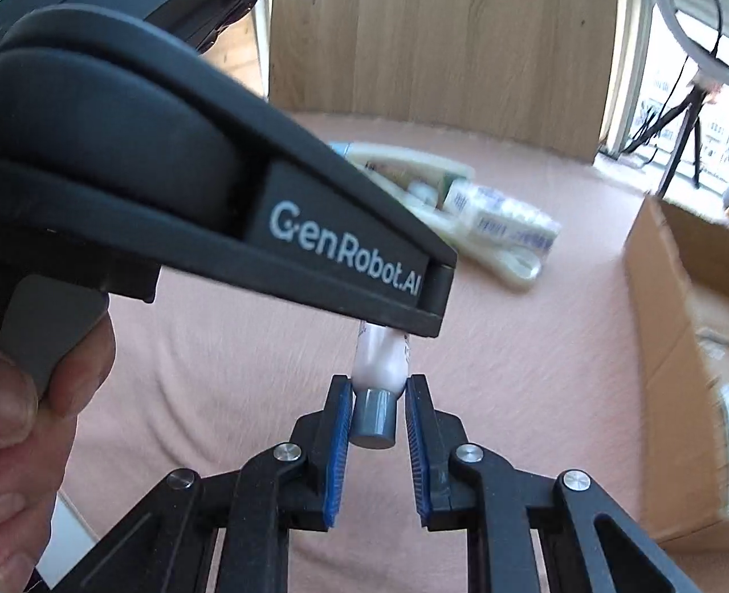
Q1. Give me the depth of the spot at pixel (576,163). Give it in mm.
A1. 389 mm

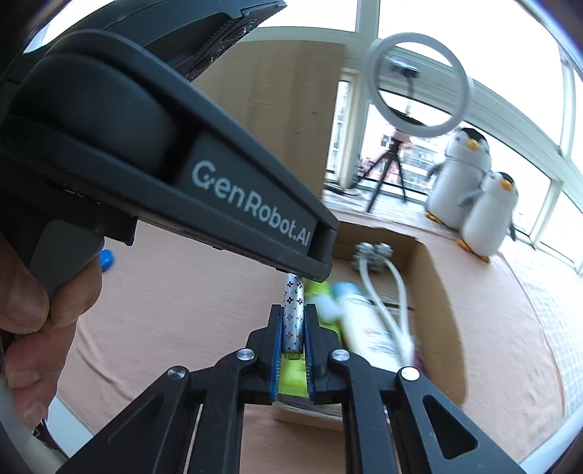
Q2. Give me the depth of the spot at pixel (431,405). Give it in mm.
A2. 51 mm

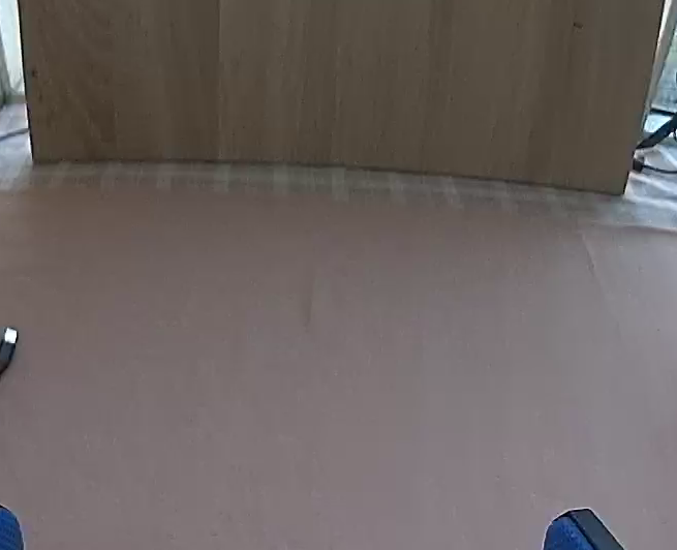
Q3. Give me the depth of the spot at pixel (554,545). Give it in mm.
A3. 105 mm

